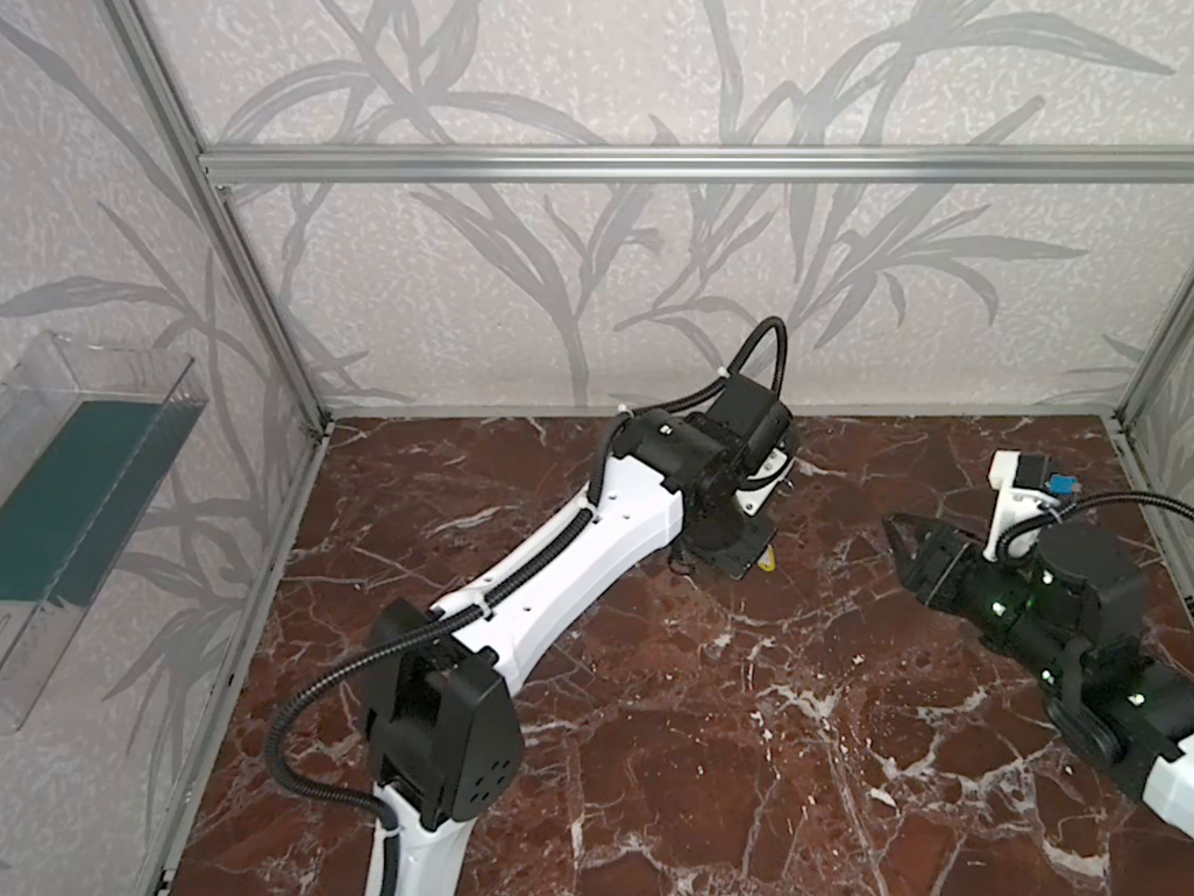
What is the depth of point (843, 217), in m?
1.053
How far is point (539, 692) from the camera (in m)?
0.958
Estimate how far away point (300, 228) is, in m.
1.041
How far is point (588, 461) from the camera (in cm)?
118.9
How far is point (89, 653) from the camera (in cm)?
82.3
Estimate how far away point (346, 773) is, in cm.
90.7
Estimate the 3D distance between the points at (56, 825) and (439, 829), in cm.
47.9
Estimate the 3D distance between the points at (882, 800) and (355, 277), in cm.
88.5
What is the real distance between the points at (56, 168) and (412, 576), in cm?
54.4
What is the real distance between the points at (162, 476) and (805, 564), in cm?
70.0
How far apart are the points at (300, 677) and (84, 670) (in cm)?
21.2
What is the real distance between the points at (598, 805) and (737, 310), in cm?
64.9
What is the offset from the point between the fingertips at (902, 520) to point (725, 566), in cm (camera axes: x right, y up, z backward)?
-15.9, -4.1, -0.2
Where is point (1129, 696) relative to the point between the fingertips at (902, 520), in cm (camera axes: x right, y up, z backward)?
9.9, -10.9, 20.3
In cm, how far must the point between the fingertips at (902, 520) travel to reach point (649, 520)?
28.6
